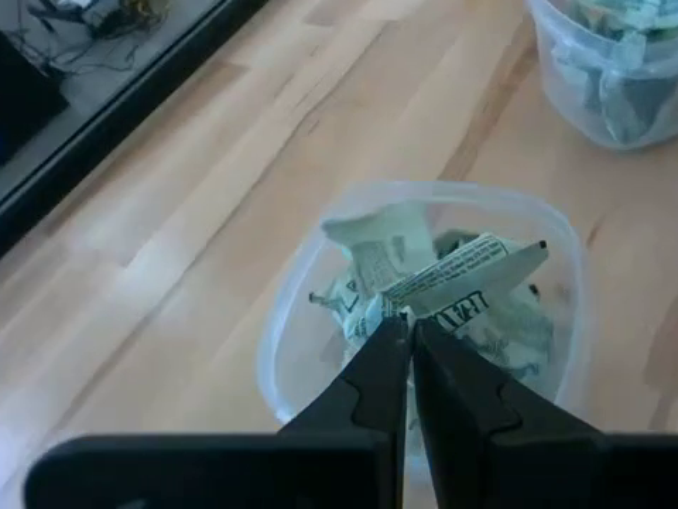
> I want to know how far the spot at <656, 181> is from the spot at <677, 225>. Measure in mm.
23 mm
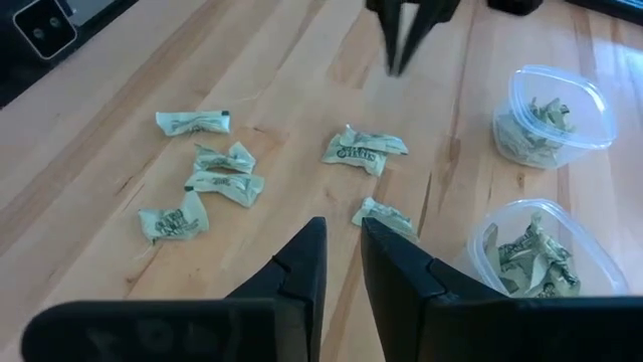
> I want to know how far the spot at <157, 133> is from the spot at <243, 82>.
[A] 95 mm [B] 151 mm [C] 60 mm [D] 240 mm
A
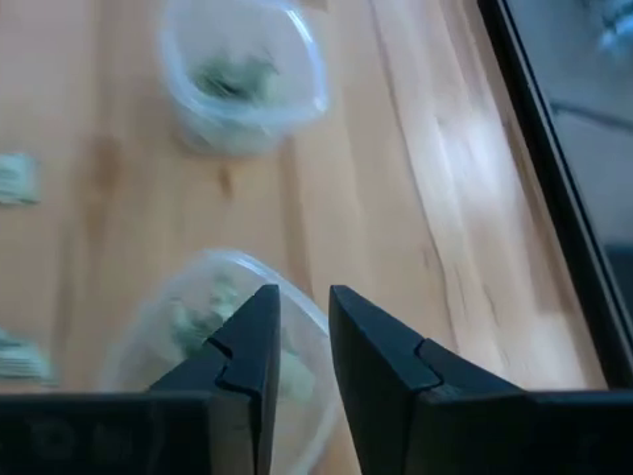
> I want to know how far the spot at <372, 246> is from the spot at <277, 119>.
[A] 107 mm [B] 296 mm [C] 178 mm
A
